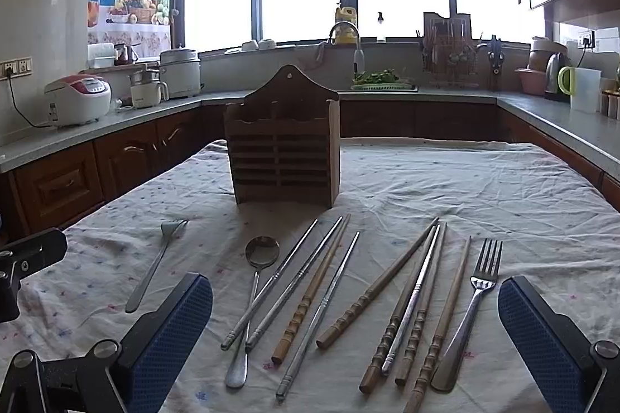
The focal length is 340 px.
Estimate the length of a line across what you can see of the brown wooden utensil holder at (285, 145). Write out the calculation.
Actual span: about 19.1 cm
Edges: (280, 200), (283, 65)
Span in the image = sqrt((283 - 280)^2 + (200 - 65)^2) = 135 px
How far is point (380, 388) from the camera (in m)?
0.18
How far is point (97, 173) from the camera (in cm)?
98.6
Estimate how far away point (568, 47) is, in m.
1.58
